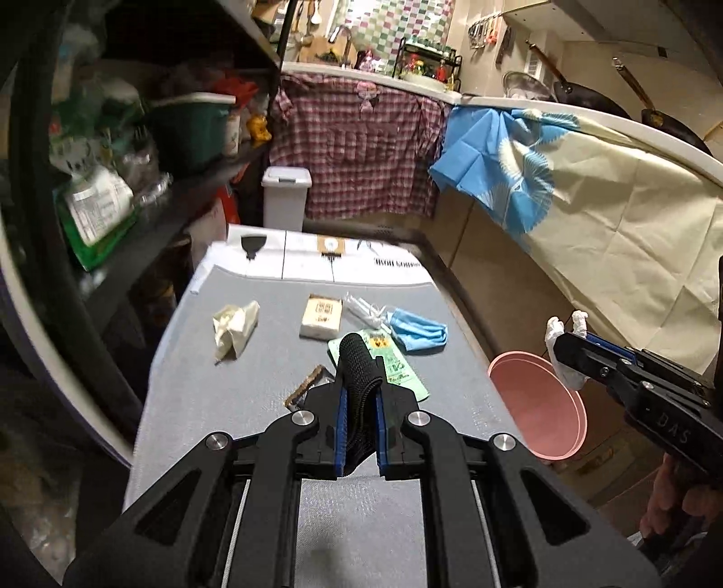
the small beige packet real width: 53 mm
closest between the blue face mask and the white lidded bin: the blue face mask
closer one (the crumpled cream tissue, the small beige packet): the crumpled cream tissue
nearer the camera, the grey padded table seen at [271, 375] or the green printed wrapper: the grey padded table
